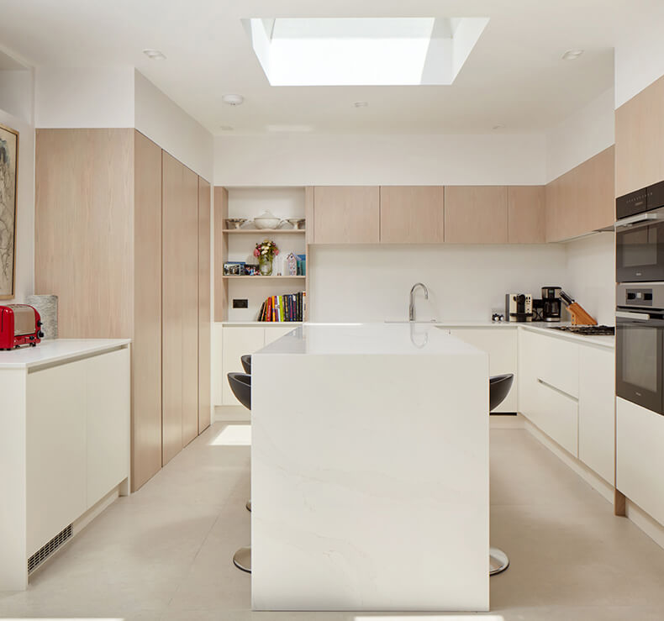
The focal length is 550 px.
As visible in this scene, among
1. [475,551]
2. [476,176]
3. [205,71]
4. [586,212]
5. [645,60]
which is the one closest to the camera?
[475,551]

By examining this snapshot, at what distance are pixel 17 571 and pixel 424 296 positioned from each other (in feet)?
12.9

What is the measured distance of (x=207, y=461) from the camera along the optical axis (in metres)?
3.82

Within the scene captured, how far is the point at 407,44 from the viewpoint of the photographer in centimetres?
373

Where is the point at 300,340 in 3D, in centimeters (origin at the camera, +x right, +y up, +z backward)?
(-14, -13, -240)

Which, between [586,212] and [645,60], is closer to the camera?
[645,60]

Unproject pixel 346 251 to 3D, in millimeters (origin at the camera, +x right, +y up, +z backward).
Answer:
(142, 568, -5289)

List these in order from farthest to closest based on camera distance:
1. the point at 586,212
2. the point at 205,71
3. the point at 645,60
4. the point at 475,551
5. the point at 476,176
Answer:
the point at 476,176
the point at 586,212
the point at 205,71
the point at 645,60
the point at 475,551

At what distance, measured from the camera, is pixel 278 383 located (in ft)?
6.41

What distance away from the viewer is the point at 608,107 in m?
3.84

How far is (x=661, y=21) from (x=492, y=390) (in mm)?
1919

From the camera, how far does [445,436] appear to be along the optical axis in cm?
194

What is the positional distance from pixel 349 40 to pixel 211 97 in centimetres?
105

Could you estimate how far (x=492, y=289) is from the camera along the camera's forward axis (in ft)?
17.2

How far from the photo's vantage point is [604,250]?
4.34 m

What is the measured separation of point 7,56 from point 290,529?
9.61ft

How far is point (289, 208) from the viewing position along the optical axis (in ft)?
17.4

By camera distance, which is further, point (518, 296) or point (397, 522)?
point (518, 296)

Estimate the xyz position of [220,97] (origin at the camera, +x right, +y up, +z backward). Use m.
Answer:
(-0.80, 1.53, -3.92)

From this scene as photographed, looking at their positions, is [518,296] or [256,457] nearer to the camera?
[256,457]

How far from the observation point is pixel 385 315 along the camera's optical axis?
529 centimetres

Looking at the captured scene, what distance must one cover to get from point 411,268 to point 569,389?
6.83 feet

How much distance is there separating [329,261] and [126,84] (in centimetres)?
252
